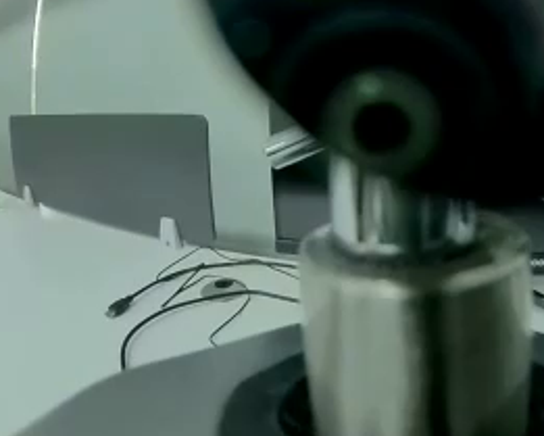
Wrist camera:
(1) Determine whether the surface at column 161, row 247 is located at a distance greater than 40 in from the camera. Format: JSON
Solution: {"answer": false}
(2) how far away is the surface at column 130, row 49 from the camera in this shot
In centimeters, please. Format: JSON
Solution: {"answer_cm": 98.1}
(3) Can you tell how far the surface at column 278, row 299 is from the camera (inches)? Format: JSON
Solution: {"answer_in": 18.5}
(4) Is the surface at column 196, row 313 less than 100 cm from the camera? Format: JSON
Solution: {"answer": true}
